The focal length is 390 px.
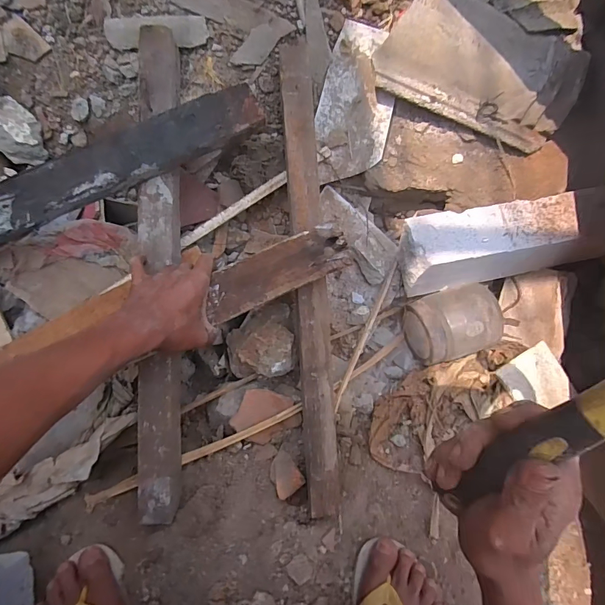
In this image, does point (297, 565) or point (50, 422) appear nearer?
point (50, 422)

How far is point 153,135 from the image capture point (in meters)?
0.43

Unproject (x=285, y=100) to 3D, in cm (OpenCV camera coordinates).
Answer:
(-2.2, -25.8, 50.1)

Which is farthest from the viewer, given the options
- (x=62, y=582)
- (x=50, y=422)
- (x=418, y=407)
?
(x=418, y=407)

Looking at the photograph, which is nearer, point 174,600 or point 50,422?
point 50,422

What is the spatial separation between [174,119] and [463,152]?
0.40 metres

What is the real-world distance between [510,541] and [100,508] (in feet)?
1.59

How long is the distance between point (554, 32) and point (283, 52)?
0.37 m

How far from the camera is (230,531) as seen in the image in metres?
0.49

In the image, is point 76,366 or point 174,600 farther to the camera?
point 174,600

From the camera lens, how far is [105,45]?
51.6 centimetres

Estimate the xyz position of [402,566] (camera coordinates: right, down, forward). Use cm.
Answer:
(11.9, 31.3, 46.4)

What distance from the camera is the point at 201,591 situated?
1.537ft

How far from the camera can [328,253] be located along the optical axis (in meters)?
0.46

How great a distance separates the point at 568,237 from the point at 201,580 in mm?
651

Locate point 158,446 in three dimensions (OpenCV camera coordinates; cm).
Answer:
(-17.2, 17.2, 46.9)

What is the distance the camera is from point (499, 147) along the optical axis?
0.57 metres

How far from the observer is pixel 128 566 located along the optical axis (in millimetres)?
465

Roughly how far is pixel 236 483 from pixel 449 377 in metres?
0.34

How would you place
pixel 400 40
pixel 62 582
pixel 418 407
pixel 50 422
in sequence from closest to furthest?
pixel 50 422 < pixel 62 582 < pixel 400 40 < pixel 418 407

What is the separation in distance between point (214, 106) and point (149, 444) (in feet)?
1.31

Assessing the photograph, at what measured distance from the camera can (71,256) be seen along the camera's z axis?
0.54m

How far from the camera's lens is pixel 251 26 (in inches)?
20.67
